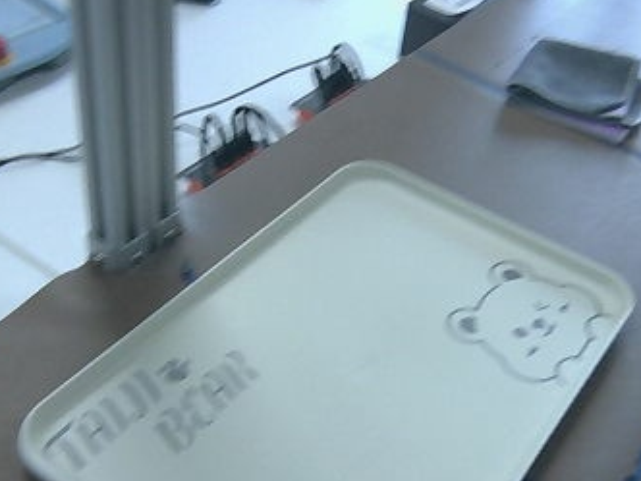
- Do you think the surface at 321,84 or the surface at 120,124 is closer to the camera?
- the surface at 120,124
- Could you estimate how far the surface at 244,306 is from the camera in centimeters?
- around 57.1 cm
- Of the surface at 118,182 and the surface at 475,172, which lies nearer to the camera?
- the surface at 118,182
